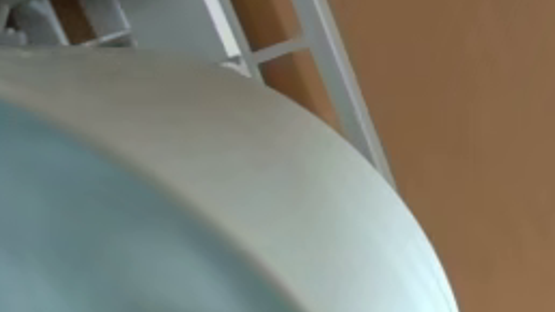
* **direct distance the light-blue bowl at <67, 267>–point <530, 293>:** 33.4 cm
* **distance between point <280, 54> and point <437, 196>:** 16.3 cm
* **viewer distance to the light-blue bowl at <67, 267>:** 14.6 cm
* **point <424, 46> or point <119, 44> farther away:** Point <424, 46>
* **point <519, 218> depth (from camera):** 39.6 cm
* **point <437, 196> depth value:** 41.5 cm
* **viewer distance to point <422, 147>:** 41.0 cm
